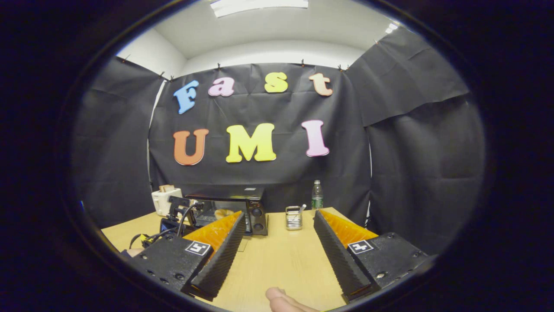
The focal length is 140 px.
Q1. Tell me the depth offset from the spot at pixel [297, 215] to the spot at pixel [222, 76]. Use mm. Tell me briefly.
A1. The spot at pixel [222, 76] is 378 mm farther back.

Q2. Need depth of the spot at pixel [289, 75] from the camera. Use mm. Tell me briefly.
A2. Close to 1007 mm.

Q3. Depth reading at the spot at pixel [288, 235], in mm? Tell me briefly.
A3. I'd say 510 mm.

Q4. Checking: how far is the spot at pixel [365, 179] from my camera right now, in mm? Tell me briefly.
A4. That's 916 mm.

Q5. Is it more than 2000 mm from the camera to the spot at pixel [347, 173]? Write 1 for yes and 0 for no.
A5. 0

Q6. What's the distance to the spot at pixel [253, 252] from the camera position, in mm? Tell me briefly.
A6. Depth: 383 mm.

